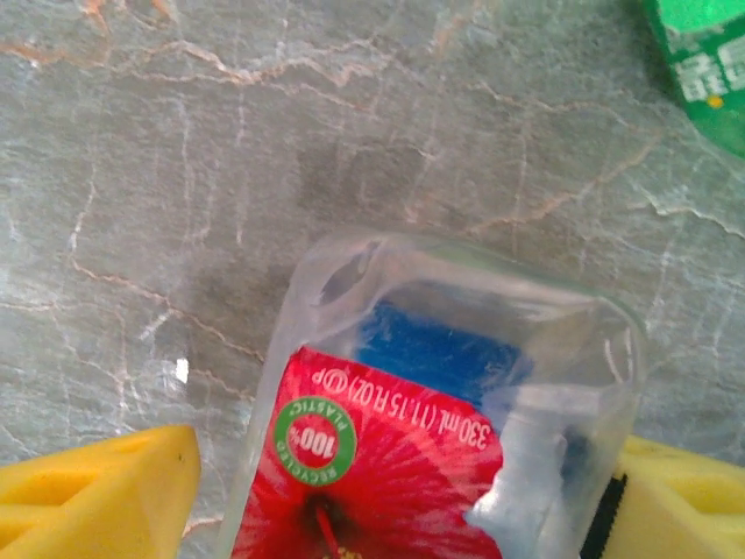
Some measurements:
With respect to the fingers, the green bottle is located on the right.
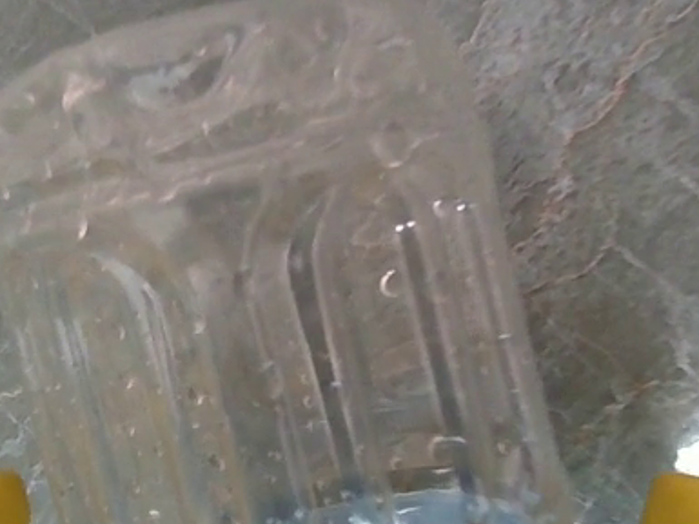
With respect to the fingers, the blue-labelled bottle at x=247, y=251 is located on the left.
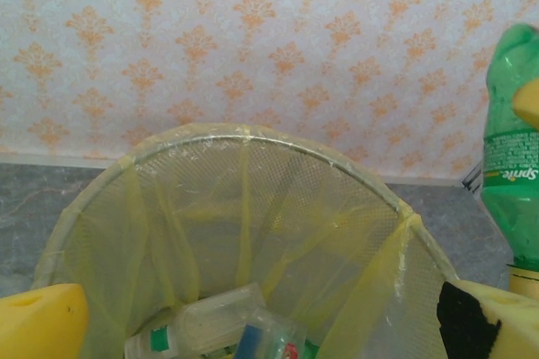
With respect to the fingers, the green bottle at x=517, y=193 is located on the right.
